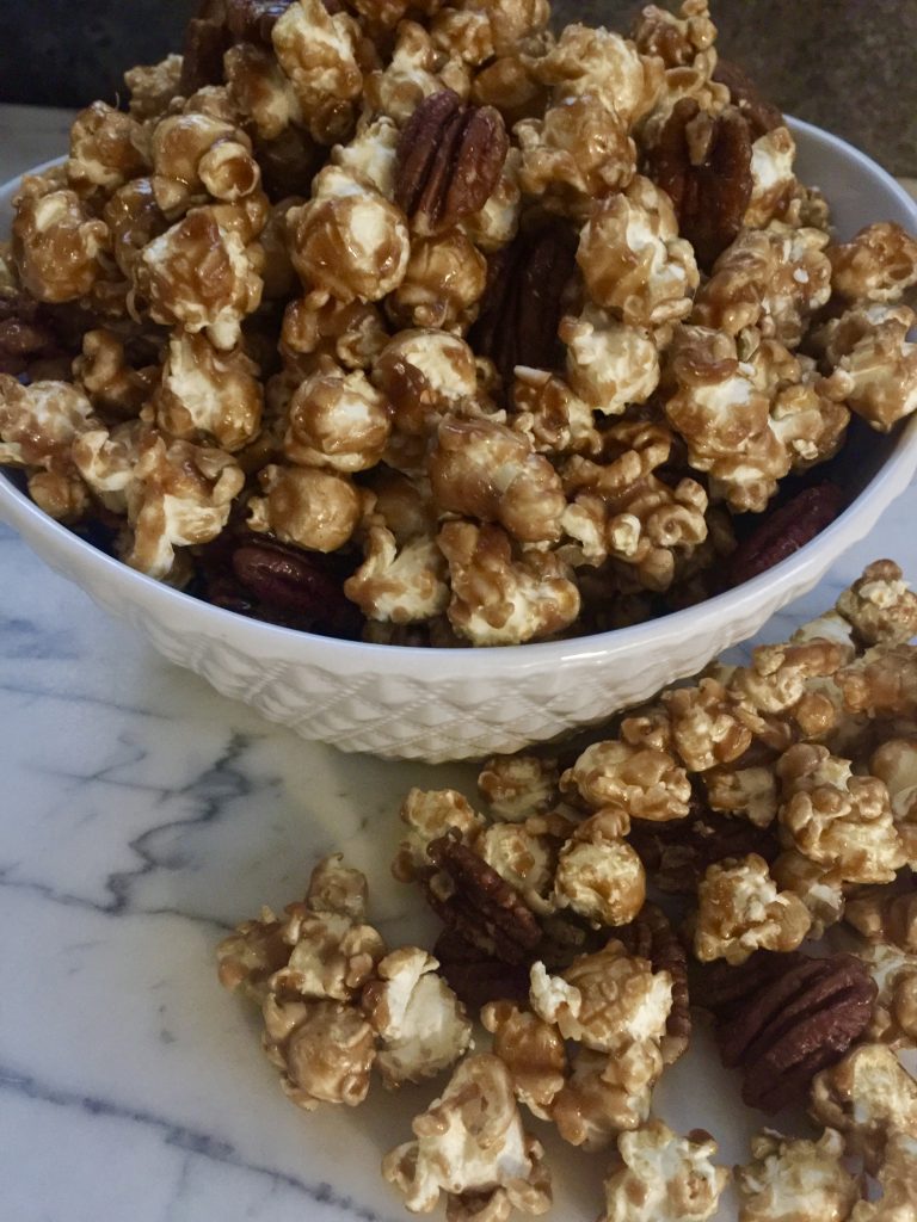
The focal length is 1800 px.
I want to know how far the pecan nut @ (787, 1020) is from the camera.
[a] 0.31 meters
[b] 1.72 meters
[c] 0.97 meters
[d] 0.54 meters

a

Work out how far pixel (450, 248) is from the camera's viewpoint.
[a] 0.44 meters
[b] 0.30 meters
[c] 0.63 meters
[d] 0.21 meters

b

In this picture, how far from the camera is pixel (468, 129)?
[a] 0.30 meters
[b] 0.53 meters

a

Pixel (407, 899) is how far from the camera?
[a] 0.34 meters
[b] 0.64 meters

a

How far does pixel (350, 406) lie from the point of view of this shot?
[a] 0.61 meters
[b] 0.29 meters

b

